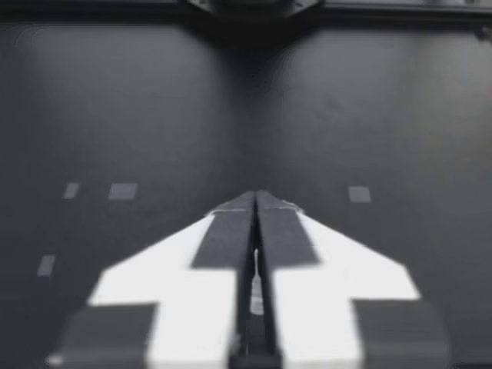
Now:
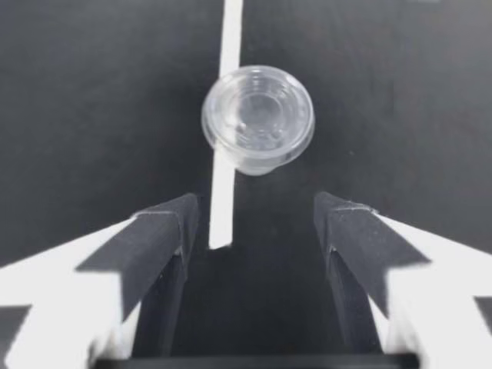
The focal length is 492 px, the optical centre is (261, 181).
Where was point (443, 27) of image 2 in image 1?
[373, 219]
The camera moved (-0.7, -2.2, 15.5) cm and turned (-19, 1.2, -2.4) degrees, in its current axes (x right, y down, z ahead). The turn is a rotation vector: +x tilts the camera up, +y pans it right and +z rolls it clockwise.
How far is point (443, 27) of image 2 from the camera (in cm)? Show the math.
Same point in image 1: (373, 219)
Lens distortion: small
With the camera's turn undone = (373, 219) rotated by (19, -1.2, 2.4) degrees = (367, 58)
Disparity in x = 367 - 443 = -76 px
Pixels from centre = 367 - 261 = 106 px
Depth = (focal length * move right - pixels from centre * move ahead) / disparity = (492 * (-0.7) - 106 * 15.5) / (-76) = (-344.4 - 1643) / (-76) = -1987.4 / (-76) = 26.2 cm
